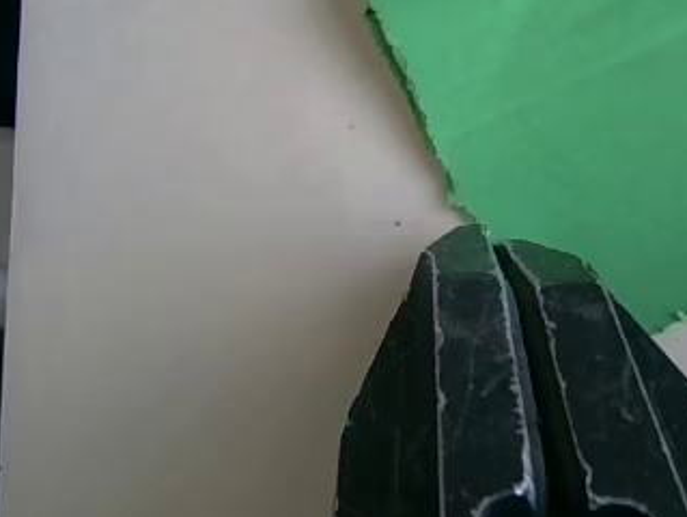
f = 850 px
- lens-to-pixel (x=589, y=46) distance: 0.114 metres
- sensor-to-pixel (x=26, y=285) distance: 0.129 metres
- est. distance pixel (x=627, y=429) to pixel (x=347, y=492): 0.022 metres
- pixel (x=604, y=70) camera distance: 0.111 metres
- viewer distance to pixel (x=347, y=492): 0.066 metres
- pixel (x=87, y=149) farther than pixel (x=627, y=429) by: 0.078 metres
